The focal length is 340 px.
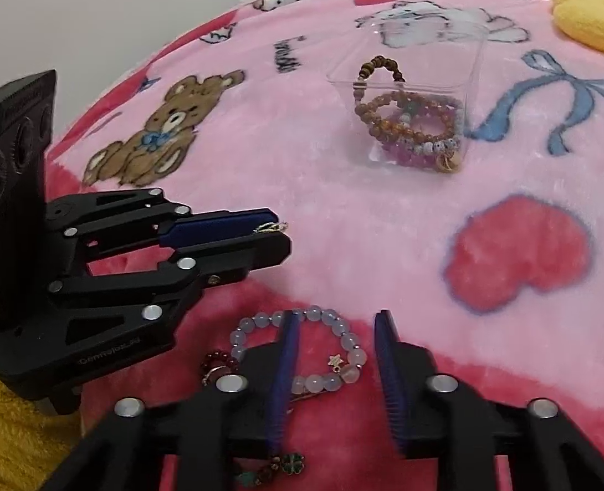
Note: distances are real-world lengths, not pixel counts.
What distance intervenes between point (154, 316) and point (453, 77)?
306 millimetres

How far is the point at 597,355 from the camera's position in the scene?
0.100 meters

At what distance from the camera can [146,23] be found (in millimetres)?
800

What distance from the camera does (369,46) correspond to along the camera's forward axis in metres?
0.354

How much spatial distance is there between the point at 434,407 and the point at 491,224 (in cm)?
12.6

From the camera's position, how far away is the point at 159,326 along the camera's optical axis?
11.1cm

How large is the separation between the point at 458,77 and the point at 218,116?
253 mm

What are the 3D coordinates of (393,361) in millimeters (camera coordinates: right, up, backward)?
(25, -33, -89)

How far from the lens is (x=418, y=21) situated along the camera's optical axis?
36.3cm

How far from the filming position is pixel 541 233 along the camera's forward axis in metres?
0.146

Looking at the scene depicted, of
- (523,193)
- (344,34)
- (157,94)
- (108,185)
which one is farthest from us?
(157,94)

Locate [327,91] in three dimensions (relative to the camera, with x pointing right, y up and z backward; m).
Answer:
(0.023, 0.148, -0.304)

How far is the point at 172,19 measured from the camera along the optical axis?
84.9cm

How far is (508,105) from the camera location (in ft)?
0.732

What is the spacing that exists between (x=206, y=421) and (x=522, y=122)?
269mm

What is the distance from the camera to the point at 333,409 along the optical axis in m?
0.133

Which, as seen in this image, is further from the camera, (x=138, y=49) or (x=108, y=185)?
(x=138, y=49)

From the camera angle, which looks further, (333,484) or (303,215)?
(303,215)

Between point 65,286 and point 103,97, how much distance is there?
0.710 metres

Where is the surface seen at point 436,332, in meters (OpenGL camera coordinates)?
(0.059, -0.039, -0.139)

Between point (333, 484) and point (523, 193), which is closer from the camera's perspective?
point (333, 484)

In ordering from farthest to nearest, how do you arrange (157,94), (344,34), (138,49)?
(138,49) > (157,94) > (344,34)

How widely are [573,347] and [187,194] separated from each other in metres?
0.280
